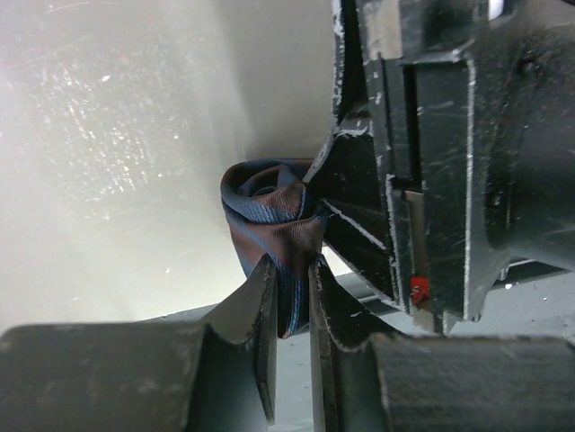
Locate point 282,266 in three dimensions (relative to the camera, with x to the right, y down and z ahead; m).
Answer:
(-0.003, 0.018, 0.124)

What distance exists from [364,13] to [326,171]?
0.072 meters

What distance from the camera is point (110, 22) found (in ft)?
0.503

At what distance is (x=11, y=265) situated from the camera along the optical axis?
203mm

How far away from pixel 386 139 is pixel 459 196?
2.2cm

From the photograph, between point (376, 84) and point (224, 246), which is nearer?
point (376, 84)

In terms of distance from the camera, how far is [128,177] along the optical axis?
18.5 centimetres

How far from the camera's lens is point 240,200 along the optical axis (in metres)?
0.135

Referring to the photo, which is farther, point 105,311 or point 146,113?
point 105,311

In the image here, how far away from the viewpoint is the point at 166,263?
8.32 inches

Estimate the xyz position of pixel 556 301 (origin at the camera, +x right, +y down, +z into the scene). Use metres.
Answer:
(0.190, 0.060, 0.249)

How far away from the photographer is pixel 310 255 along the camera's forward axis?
129 millimetres

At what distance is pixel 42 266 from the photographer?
20.5 centimetres

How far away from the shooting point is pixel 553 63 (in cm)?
6.8

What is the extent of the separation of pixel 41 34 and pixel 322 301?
0.550 ft

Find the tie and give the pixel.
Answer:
(269, 211)

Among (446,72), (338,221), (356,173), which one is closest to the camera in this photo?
(446,72)

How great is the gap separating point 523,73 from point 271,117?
0.123 metres
